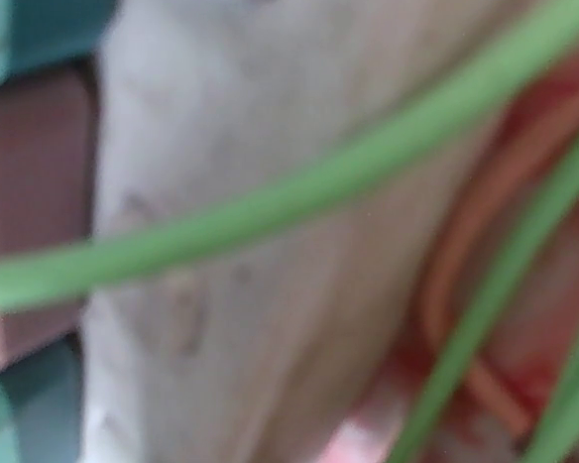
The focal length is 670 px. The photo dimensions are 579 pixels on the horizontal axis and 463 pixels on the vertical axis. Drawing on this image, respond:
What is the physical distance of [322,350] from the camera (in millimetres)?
66

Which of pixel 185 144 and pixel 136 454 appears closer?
pixel 185 144

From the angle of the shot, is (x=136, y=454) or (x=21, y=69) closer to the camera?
(x=21, y=69)

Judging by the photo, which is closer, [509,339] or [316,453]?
[509,339]

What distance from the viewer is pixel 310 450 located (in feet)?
0.30

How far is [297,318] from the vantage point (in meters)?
0.06

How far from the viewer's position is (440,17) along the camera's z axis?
0.141ft

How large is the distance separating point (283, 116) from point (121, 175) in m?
0.02

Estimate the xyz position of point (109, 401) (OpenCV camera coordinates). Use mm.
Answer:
(-24, 23, 85)

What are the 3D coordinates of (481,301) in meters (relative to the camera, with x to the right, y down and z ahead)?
(0.022, 0.008, 0.072)

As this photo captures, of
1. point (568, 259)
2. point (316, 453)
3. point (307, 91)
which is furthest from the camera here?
point (316, 453)

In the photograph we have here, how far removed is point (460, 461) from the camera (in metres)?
0.09

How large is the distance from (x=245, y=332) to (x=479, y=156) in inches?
1.20

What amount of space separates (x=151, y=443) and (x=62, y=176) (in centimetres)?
3.8

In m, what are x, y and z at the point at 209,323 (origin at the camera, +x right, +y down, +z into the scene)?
(-0.008, 0.009, 0.064)

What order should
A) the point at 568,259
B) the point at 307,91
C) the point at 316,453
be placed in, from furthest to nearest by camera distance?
1. the point at 316,453
2. the point at 568,259
3. the point at 307,91

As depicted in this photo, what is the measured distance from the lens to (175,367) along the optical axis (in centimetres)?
7.1

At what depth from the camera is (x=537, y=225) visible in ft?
0.21

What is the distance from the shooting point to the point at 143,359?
0.246 ft

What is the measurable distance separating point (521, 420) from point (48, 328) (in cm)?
5.9

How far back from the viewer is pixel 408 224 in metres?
0.06

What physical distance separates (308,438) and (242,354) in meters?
0.03

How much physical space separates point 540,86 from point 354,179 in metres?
0.03
